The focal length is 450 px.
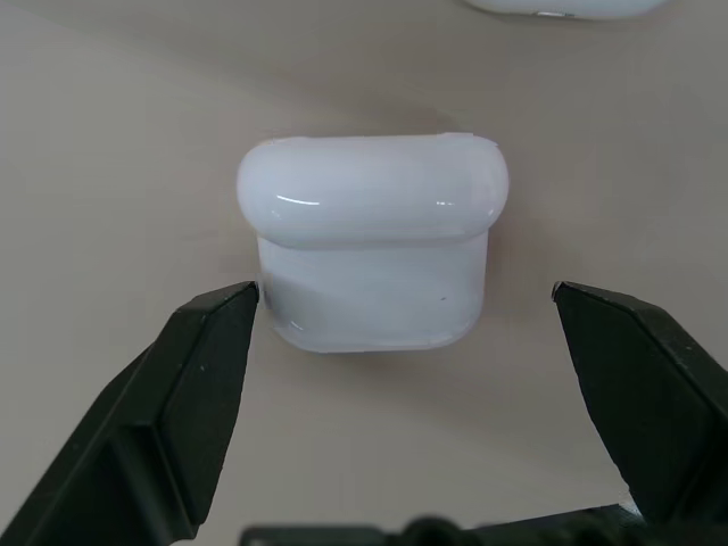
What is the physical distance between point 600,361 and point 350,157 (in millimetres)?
60

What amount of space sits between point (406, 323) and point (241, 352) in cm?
3.5

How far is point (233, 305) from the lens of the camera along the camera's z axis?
85 mm

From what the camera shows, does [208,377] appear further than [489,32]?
No

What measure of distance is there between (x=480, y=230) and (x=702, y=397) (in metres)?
0.04

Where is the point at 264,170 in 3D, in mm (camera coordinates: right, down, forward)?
(-18, -20, 81)

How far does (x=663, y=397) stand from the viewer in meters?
0.07

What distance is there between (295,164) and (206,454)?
0.168 ft

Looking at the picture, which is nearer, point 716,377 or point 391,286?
point 716,377

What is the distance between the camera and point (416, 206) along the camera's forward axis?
0.259 feet

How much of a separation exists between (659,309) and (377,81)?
70 millimetres

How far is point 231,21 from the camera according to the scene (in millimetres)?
92

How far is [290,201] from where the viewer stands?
0.08 m

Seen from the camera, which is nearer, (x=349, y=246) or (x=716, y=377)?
(x=716, y=377)

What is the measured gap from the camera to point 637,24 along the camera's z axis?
3.58 inches

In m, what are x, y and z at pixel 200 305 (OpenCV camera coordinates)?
(-0.029, 0.005, 0.080)

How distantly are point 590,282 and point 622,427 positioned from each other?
1.48 inches

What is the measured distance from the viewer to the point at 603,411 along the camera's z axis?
8.1 centimetres

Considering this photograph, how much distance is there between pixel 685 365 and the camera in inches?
2.55

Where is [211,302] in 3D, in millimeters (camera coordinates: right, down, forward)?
(-28, 5, 81)

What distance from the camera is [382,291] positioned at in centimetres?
9.5
